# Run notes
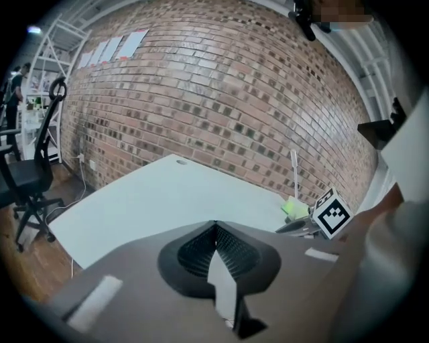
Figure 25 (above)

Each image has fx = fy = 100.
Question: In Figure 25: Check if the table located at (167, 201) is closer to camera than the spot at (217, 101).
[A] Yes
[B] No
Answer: [A] Yes

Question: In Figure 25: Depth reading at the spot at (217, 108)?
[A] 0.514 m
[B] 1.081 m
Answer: [A] 0.514 m

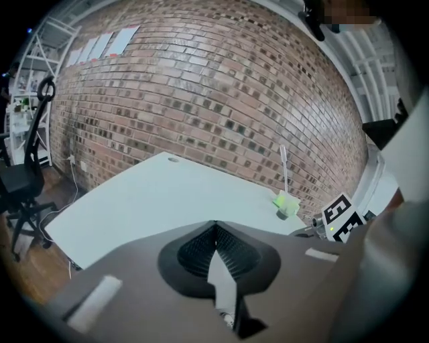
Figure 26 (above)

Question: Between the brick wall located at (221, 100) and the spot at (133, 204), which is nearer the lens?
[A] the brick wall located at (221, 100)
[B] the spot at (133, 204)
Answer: [B] the spot at (133, 204)

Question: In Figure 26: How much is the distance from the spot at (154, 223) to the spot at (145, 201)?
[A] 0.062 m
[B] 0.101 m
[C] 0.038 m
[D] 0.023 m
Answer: [A] 0.062 m

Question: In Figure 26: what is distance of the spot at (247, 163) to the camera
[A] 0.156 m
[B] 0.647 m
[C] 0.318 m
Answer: [B] 0.647 m

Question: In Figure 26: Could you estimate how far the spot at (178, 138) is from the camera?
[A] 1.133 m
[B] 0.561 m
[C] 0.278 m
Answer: [B] 0.561 m

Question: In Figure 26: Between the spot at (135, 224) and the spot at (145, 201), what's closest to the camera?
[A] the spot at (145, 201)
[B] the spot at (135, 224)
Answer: [B] the spot at (135, 224)

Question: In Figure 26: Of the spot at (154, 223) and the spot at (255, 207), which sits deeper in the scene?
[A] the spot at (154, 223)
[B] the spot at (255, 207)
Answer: [B] the spot at (255, 207)

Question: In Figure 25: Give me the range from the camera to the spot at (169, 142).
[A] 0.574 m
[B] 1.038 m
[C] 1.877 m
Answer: [A] 0.574 m

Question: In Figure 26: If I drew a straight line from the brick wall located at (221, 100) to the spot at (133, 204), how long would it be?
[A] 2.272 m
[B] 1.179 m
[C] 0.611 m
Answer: [C] 0.611 m

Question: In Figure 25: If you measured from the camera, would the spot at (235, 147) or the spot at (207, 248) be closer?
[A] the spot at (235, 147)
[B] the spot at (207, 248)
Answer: [B] the spot at (207, 248)

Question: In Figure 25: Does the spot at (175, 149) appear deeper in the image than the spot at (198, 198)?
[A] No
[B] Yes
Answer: [B] Yes

